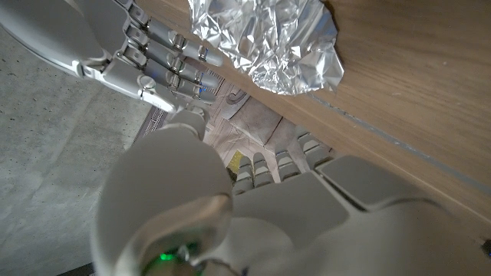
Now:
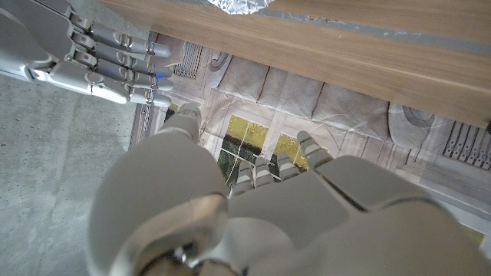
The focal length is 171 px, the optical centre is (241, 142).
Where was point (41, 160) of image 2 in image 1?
[42, 141]
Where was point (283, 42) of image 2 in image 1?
[300, 108]
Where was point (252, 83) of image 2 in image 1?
[262, 127]
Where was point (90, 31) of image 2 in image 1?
moved
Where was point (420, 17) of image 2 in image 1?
[431, 146]
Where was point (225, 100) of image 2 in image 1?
[233, 133]
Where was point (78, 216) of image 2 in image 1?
[58, 203]
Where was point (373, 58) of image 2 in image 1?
[381, 153]
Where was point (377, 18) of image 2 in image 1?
[391, 130]
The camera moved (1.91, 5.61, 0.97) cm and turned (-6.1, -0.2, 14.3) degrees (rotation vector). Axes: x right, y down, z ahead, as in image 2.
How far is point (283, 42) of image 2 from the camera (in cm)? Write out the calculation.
Match in image 1: (300, 108)
Lens distortion: small, but non-square pixels can throw off triangulation
Depth by eye ≈ 38.1 cm
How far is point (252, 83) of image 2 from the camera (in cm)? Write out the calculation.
Match in image 1: (262, 127)
Lens distortion: small, but non-square pixels can throw off triangulation
Depth by eye ≈ 60.5 cm
